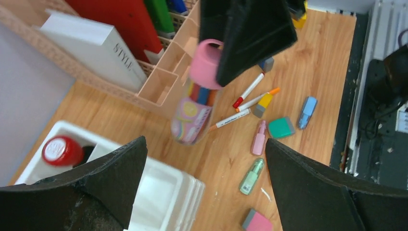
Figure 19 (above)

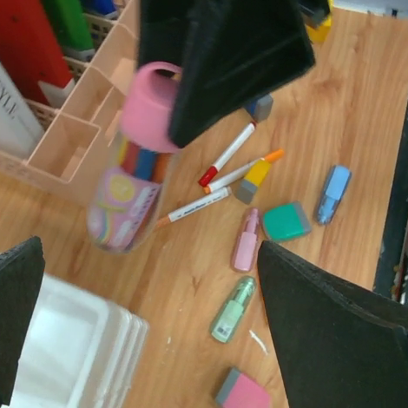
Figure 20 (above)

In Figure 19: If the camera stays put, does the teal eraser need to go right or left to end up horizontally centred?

left

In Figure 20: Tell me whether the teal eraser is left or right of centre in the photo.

right

